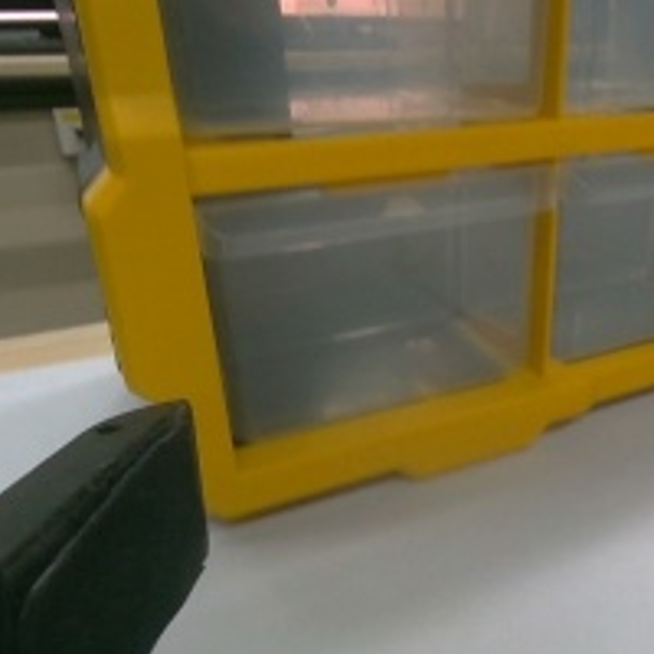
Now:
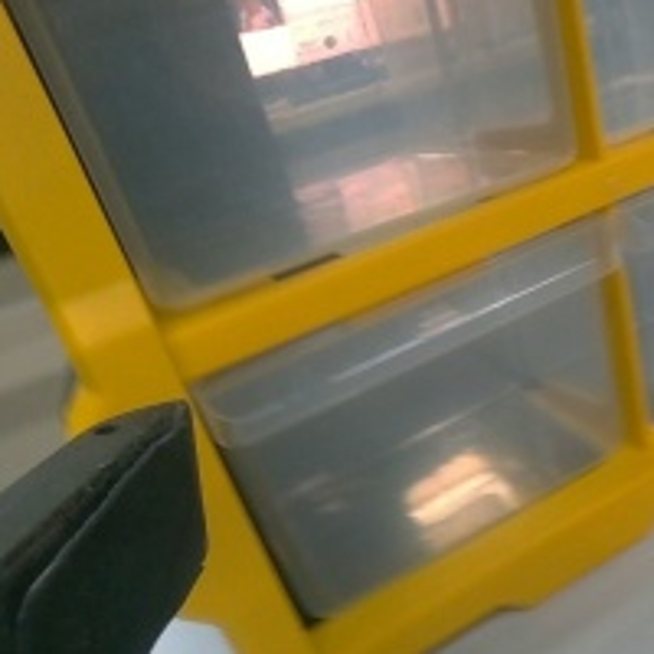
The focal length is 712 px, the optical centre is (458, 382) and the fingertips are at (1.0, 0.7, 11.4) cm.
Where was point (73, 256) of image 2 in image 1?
[133, 60]
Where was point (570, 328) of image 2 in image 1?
[502, 270]
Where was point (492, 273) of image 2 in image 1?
[450, 185]
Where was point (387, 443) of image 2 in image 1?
[329, 330]
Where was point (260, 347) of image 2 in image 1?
[257, 185]
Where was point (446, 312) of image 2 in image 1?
[408, 201]
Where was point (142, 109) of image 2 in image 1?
out of view
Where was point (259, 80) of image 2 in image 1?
out of view
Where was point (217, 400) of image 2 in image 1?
[212, 217]
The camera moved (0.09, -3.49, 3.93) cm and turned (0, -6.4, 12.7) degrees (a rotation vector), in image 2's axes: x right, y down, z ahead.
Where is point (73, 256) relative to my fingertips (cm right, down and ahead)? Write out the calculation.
Match in image 1: (133, 60)
Lens distortion: small
Corrected for the turn = (133, 60) rotated by (0, 6.4, -12.7) degrees = (166, 142)
Disparity in y = 142 − 256 = -114 px
Pixels from centre = 142 − 382 = -240 px
Depth = (focal length × move down − pixels from centre × move ahead) ÷ disparity = (712 × (-3.49) − (-240) × 3.93) ÷ (-114) = (-2484.88 − (-943.2)) ÷ (-114) = -1541.68 ÷ (-114) = 13.5 cm
Right of the camera = (x − centre x) × depth ÷ focal length = (73 − 458) × 13.5 ÷ 712 = -7.3 cm
Down from the camera = (y − centre y) × depth ÷ focal length = (256 − 382) × 13.5 ÷ 712 = -2.4 cm
Offset = (right, down, depth) − fingertips = (-7.3, -2.4, 13.5) − (1.0, 0.7, 11.4) = (-8.3, -3.1, 2.1) cm
Between the fingers? no
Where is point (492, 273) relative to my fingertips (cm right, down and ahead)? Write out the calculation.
Match in image 1: (450, 185)
Lens distortion: small
Corrected for the turn = (450, 185) rotated by (0, 6.4, -12.7) degrees = (486, 182)
Disparity in y = 182 − 273 = -91 px
Pixels from centre = 182 − 382 = -200 px
Depth = (focal length × move down − pixels from centre × move ahead) ÷ disparity = (712 × (-3.49) − (-200) × 3.93) ÷ (-91) = (-2484.88 − (-786)) ÷ (-91) = -1698.88 ÷ (-91) = 18.7 cm
Right of the camera = (x − centre x) × depth ÷ focal length = (492 − 458) × 18.7 ÷ 712 = 0.9 cm
Down from the camera = (y − centre y) × depth ÷ focal length = (273 − 382) × 18.7 ÷ 712 = -2.9 cm
Offset = (right, down, depth) − fingertips = (0.9, -2.9, 18.7) − (1.0, 0.7, 11.4) = (-0.1, -3.6, 7.3) cm
Between the fingers? no
